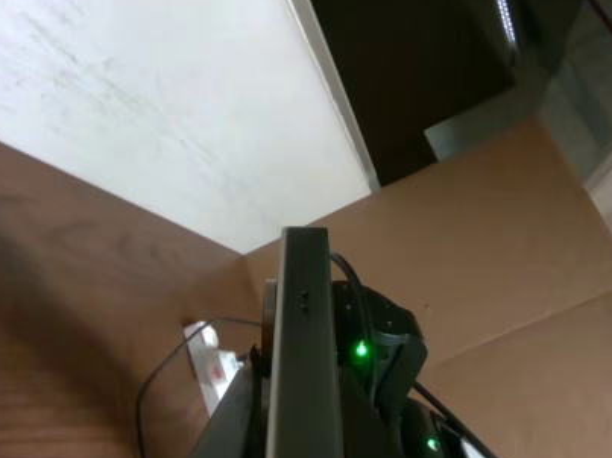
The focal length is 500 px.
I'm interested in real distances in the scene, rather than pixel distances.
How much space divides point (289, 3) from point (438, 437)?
0.445m

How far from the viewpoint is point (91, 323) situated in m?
0.573

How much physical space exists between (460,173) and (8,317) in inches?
36.11

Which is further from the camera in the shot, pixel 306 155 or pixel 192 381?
pixel 306 155

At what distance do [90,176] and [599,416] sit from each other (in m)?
0.978

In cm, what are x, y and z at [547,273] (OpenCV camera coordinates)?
(49.4, 9.1, 100.1)

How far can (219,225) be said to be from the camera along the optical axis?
3.355 ft

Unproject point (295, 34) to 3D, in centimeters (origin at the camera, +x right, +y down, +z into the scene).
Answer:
(-1.2, -23.0, 57.5)

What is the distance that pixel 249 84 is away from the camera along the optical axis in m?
0.630

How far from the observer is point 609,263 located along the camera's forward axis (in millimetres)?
977

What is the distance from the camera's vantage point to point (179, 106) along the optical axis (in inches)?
24.37

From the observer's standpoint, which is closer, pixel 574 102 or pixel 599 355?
pixel 599 355

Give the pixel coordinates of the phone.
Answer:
(307, 355)

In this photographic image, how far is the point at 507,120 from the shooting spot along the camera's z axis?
1171mm

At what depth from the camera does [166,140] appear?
2.214 ft

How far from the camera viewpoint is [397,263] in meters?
1.091

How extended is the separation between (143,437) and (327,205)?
695mm

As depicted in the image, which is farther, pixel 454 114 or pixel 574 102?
pixel 574 102
